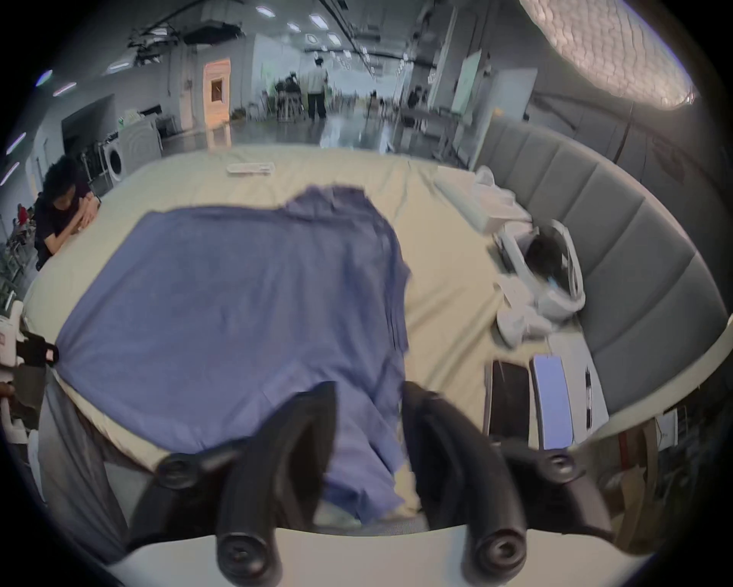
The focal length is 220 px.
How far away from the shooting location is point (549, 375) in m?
0.257

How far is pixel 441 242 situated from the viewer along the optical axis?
1.433 feet

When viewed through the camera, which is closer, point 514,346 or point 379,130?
point 514,346

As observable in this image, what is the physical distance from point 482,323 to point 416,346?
12.1 cm

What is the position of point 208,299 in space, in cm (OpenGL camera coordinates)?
(-23.0, -0.8, -26.5)

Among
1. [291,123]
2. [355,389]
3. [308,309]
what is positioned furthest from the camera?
[291,123]

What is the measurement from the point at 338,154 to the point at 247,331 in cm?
79.0

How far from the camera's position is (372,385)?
0.226 metres

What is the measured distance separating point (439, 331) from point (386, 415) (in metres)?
0.140

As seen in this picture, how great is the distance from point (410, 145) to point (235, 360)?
4.271 meters

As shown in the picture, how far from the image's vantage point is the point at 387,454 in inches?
7.15

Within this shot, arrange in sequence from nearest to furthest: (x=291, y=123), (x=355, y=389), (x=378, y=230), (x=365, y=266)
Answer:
1. (x=355, y=389)
2. (x=365, y=266)
3. (x=378, y=230)
4. (x=291, y=123)

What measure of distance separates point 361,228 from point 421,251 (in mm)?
127

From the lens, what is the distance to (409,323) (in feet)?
0.965

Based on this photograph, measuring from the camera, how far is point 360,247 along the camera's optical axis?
0.384 metres

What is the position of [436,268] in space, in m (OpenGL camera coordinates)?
(0.127, 0.045, -0.378)

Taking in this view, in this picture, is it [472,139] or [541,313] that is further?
[472,139]

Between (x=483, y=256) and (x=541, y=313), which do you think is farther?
(x=483, y=256)

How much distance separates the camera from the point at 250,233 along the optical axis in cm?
36.8

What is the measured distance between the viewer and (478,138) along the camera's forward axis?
247.3 cm

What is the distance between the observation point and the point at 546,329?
29.6cm

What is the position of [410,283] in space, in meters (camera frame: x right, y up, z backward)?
(0.071, 0.017, -0.345)

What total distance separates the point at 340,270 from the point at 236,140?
427.8 cm
